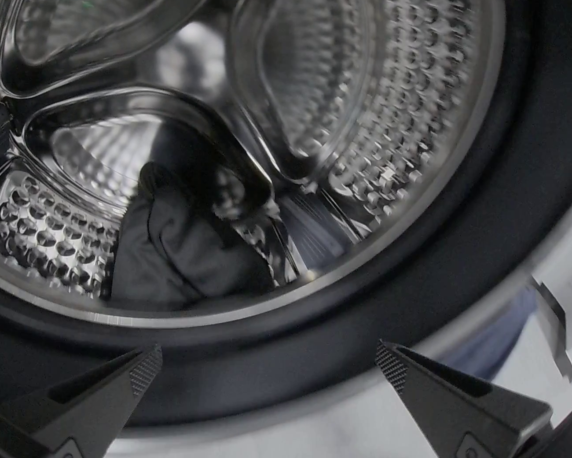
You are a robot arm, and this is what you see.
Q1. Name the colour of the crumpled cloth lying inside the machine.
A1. The crumpled cloth is black or very dark grey.

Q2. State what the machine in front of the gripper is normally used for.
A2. Washing clothes

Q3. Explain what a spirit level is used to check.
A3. A spirit level is used to check whether a surface is perfectly horizontal or vertical.

Q4. I want to know how far the spot at (110, 370) is from the camera. Roughly is fine.
A4. Its depth is about 58 mm.

Q5. how far between the spot at (318, 327) and the steel drum near (318, 44)
Roughly is fine.
A5. It's about 325 mm.

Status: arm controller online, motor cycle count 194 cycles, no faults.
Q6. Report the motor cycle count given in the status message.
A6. The motor cycle count is 194 cycles.

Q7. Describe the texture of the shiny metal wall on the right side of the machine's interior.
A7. It is covered in rows of small raised bumps and dimples.

